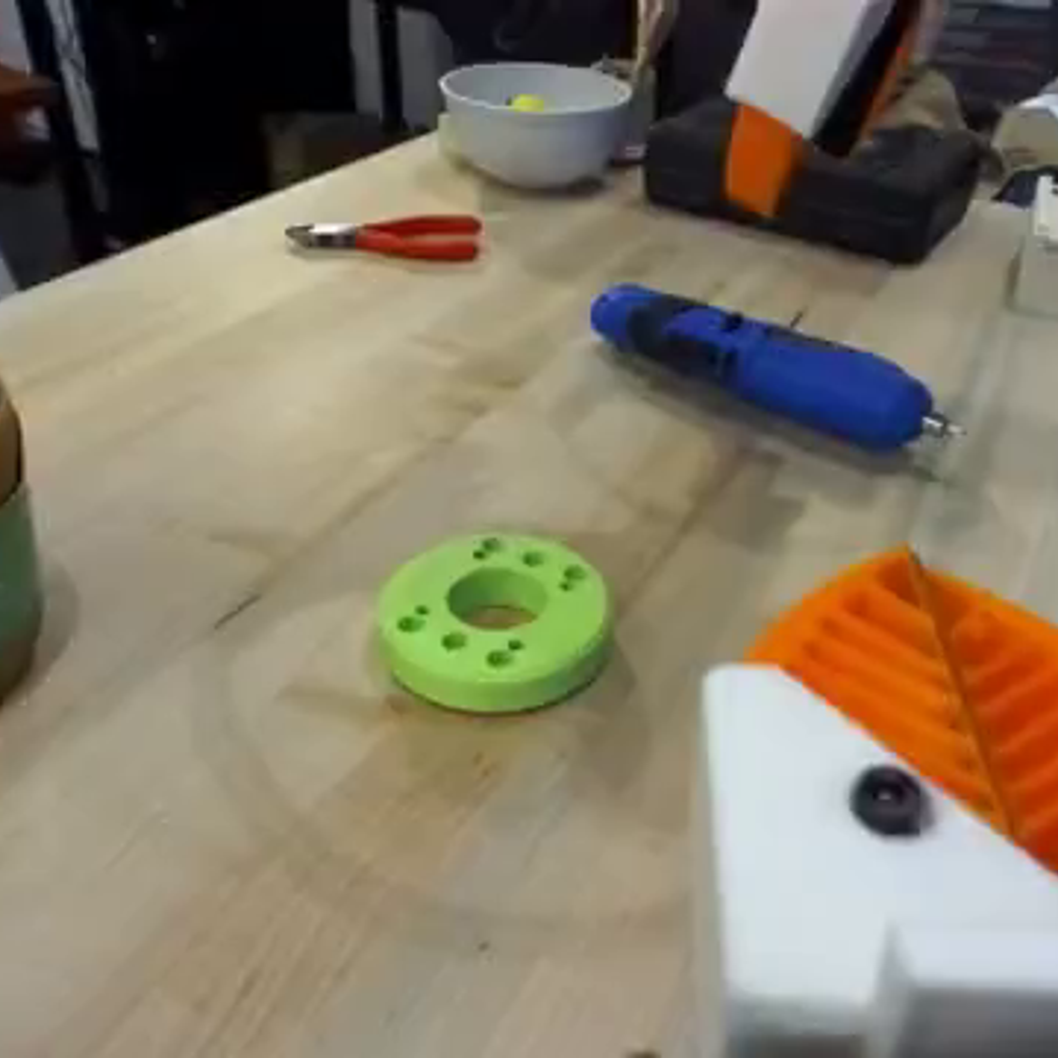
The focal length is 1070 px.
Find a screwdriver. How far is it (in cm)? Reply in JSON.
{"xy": [800, 377], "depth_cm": 55.3}
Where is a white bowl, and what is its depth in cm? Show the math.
Location: (539, 148)
Opposite edges: (448, 124), (624, 124)
Apparent size = 624 - 448 = 176 px
Real size ~ 13.7 cm
Distance = focal length * real size / apparent size = 1070 * 13.7 / 176 = 83.3 cm
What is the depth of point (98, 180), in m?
2.60
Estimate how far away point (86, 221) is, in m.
2.52
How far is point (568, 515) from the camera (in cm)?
49.6
